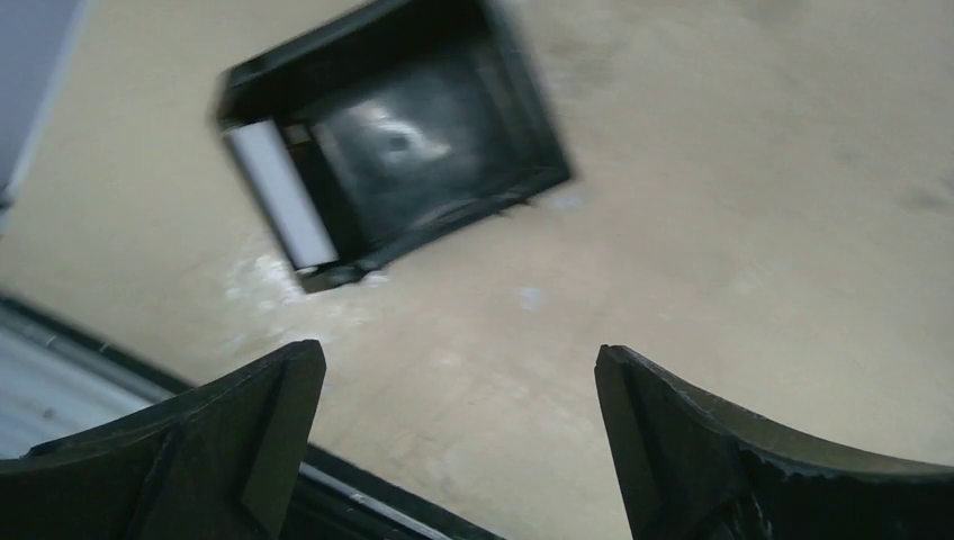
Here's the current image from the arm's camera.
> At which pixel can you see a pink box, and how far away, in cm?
I can't answer that: there isn't a pink box in the photo.
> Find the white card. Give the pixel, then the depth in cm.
(281, 191), 27 centimeters
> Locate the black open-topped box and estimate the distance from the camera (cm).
(450, 124), 32 centimeters
